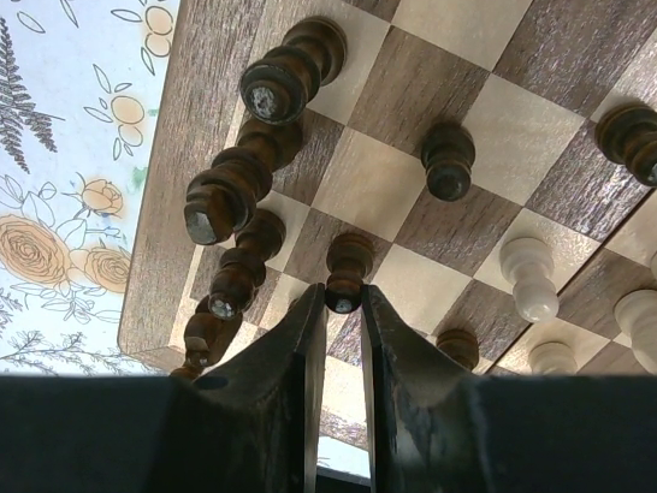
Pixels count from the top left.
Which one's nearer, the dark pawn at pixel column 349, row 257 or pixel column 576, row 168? Pixel column 576, row 168.
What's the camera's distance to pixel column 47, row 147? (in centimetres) 19 cm.
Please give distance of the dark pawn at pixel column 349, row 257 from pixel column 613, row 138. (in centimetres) 8 cm.
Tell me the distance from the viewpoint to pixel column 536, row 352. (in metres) 0.17 m.
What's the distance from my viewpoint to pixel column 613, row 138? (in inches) 5 in.
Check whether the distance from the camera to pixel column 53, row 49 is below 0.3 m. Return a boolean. True
